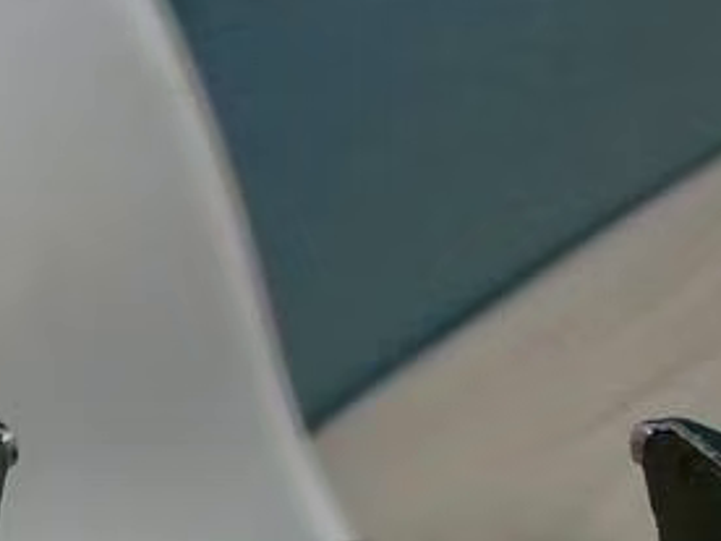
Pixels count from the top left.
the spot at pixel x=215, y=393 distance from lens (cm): 48.4
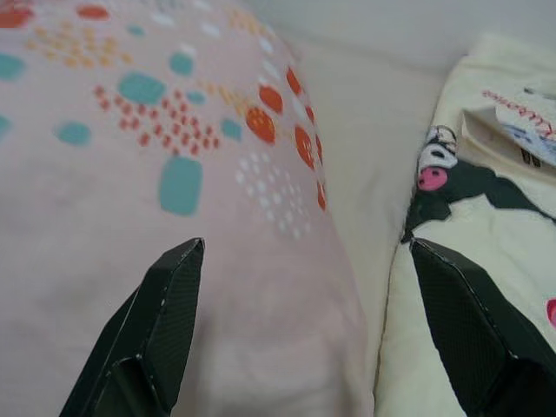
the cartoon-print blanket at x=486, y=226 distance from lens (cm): 38.7
